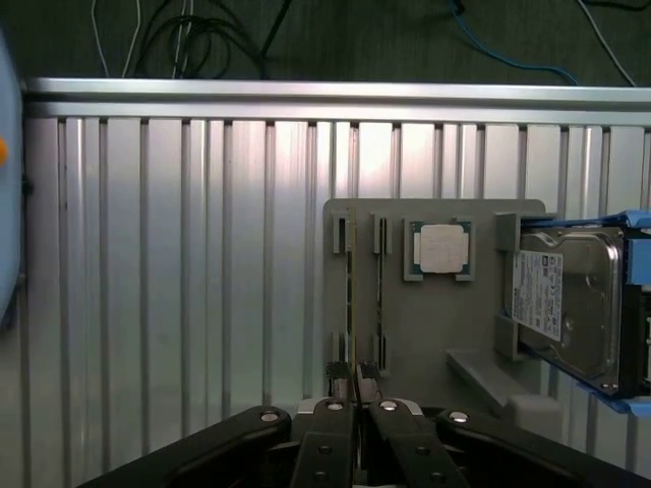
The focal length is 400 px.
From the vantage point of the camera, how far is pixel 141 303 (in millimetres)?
383

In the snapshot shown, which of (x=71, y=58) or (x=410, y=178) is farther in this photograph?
(x=71, y=58)

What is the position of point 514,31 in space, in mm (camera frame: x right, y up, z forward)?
(573, 660, 1197)

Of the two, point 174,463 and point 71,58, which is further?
point 71,58

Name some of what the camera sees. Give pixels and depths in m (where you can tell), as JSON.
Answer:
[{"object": "grey fixture tray", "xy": [407, 337], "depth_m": 0.373}, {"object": "ram", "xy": [353, 295]}]

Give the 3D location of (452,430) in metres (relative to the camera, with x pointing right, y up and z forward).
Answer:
(0.031, -0.044, 0.096)

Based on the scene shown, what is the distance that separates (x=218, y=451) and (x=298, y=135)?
32.8cm

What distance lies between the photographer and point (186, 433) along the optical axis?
388 mm

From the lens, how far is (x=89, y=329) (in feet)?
1.261

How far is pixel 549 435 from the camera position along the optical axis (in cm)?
24.0

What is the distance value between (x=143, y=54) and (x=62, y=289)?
1062 millimetres

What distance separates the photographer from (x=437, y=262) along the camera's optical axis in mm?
358

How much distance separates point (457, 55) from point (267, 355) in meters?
1.152

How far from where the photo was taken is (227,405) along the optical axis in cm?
38.6

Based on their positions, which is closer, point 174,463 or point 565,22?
point 174,463

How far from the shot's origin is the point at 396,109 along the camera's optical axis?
0.375 meters

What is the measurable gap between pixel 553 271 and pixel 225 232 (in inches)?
10.91

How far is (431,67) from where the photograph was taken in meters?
1.192
